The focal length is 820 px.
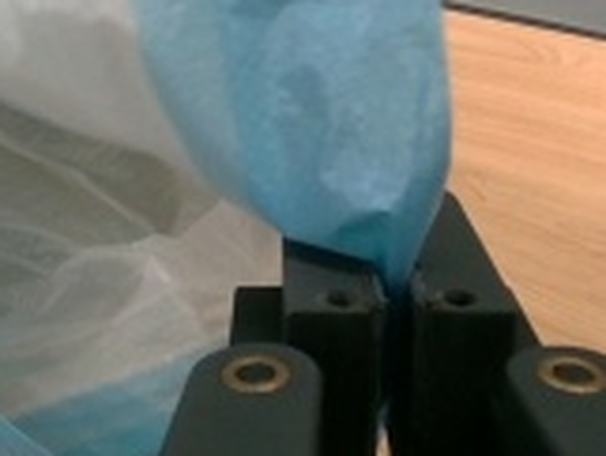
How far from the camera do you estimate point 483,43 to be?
0.557 metres

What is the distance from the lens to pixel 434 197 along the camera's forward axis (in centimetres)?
9.0

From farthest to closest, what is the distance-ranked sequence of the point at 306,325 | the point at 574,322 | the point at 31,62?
1. the point at 574,322
2. the point at 31,62
3. the point at 306,325

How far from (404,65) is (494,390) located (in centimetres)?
3.4

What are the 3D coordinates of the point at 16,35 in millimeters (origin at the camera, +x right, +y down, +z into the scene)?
(-47, -32, 133)

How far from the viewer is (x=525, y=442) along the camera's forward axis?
6.9cm

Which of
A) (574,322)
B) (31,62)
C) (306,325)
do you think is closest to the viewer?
(306,325)

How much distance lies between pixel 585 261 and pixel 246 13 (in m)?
0.315

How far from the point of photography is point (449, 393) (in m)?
0.081

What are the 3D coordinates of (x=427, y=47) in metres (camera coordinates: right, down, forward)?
(0.013, -0.019, 0.085)

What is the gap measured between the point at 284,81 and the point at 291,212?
15 mm

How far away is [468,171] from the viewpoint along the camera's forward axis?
0.433 meters

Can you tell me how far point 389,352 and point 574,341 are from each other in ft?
0.857

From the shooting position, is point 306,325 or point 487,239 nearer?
point 306,325

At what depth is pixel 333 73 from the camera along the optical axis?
0.087 meters

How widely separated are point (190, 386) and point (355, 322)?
1.8 cm

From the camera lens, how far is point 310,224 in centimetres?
9.3

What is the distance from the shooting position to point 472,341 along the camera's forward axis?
0.079m

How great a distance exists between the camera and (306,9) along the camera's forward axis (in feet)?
0.283

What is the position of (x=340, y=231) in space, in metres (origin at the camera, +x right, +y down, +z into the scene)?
(0.004, 0.000, 0.092)

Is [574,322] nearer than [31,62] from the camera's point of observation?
No

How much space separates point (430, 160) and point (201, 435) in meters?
0.040
